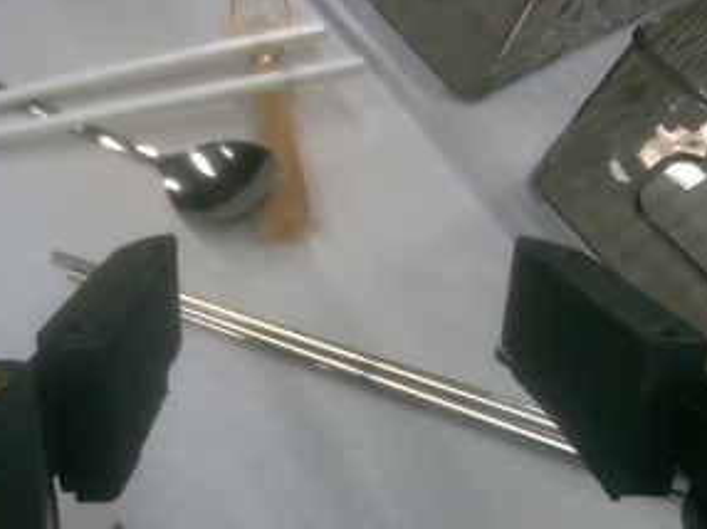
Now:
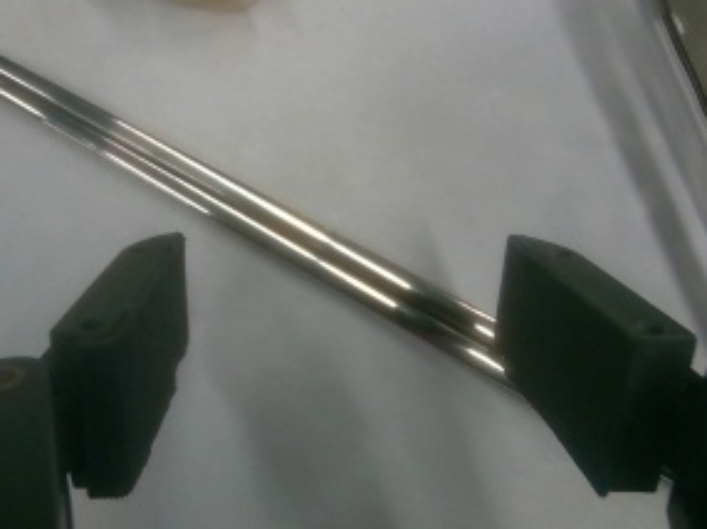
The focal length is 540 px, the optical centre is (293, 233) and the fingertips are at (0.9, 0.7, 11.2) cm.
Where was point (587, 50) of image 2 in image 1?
[509, 227]
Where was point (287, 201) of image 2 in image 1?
[344, 343]
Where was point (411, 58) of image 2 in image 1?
[407, 249]
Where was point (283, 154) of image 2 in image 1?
[345, 319]
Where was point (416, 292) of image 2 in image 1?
[444, 388]
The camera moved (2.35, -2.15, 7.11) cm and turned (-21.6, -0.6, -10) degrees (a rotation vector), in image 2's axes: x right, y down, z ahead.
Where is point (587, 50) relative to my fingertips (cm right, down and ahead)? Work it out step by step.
In image 1: (509, 227)
Lens distortion: small
With the camera's turn undone = (509, 227) rotated by (21.6, 0.6, 10) degrees = (546, 56)
Disparity in x = 546 - 587 = -41 px
Pixels from centre = 546 - 293 = 253 px
Depth = (focal length * move right - pixels from centre * move ahead) / disparity = (540 * 2.35 - 253 * 7.11) / (-41) = (1269 - 1798.83) / (-41) = -529.83 / (-41) = 12.9 cm
Right of the camera = (x - centre x) * depth / focal length = (587 - 293) * 12.9 / 540 = 7.0 cm
Down from the camera = (y - centre y) * depth / focal length = (50 - 233) * 12.9 / 540 = -4.4 cm
Offset = (right, down, depth) - fingertips = (7.0, -4.4, 12.9) - (0.9, 0.7, 11.2) = (6.1, -5.1, 1.7) cm
If I closed now, would that point be between the fingertips? no
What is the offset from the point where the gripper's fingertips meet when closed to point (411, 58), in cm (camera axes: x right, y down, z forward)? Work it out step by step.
In image 1: (407, 249)
Lens distortion: small
With the camera's turn undone = (407, 249) rotated by (21.6, 0.6, 10) degrees = (433, 61)
Disparity in x = 433 - 411 = 22 px
Pixels from centre = 433 - 293 = 140 px
Depth = (focal length * move right - pixels from centre * move ahead) / disparity = (540 * 2.35 - 140 * 7.11) / 22 = (1269 - 995.4) / 22 = 273.6 / 22 = 12.4 cm
Right of the camera = (x - centre x) * depth / focal length = (411 - 293) * 12.4 / 540 = 2.7 cm
Down from the camera = (y - centre y) * depth / focal length = (58 - 233) * 12.4 / 540 = -4.0 cm
Offset = (right, down, depth) - fingertips = (2.7, -4.0, 12.4) - (0.9, 0.7, 11.2) = (1.8, -4.7, 1.2) cm
If I closed now, would that point be between the fingertips? no
